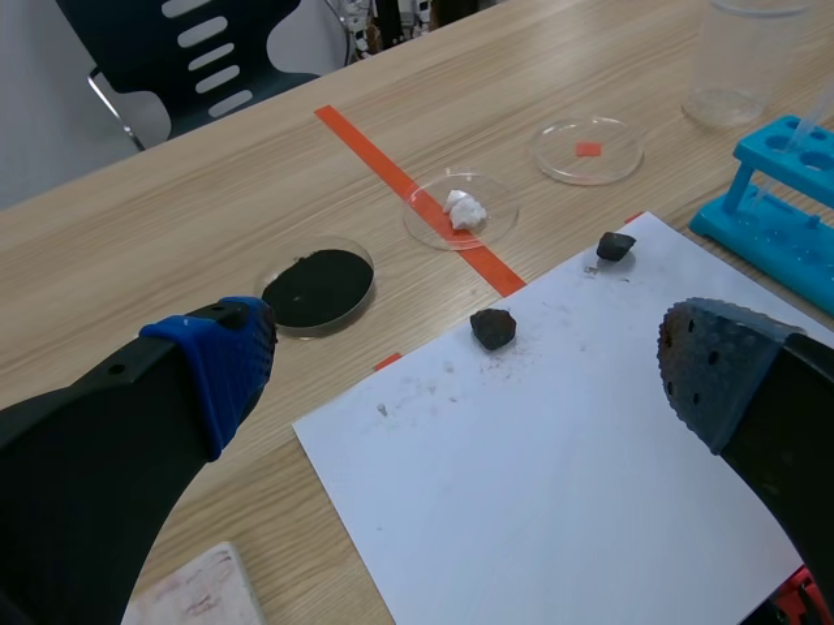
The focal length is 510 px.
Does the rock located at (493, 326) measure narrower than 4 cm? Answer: yep
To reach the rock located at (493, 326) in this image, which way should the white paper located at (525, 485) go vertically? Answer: up
